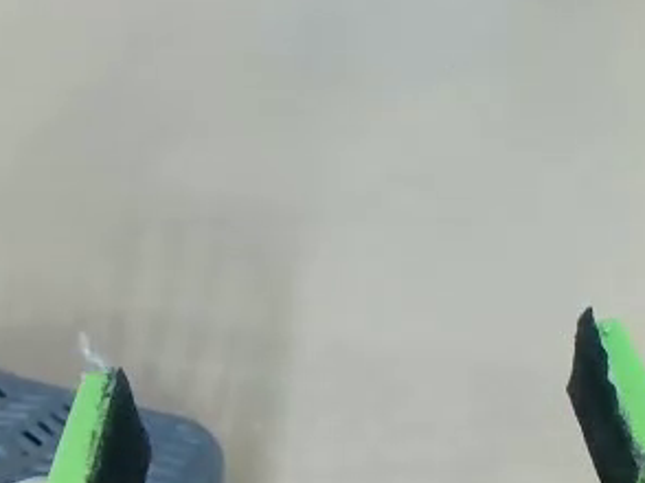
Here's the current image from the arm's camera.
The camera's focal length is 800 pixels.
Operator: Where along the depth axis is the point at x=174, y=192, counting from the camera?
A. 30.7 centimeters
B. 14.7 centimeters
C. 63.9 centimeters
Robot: A
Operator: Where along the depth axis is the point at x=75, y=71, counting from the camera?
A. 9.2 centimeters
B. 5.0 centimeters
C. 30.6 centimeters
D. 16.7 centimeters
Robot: C
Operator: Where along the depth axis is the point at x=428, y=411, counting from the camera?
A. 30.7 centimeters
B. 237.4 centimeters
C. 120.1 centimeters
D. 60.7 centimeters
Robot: A
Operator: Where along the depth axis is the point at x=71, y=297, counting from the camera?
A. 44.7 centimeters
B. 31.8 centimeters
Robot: B
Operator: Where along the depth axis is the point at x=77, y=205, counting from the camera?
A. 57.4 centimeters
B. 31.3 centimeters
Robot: B
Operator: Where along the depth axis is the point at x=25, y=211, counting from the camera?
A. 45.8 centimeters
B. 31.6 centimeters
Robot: B
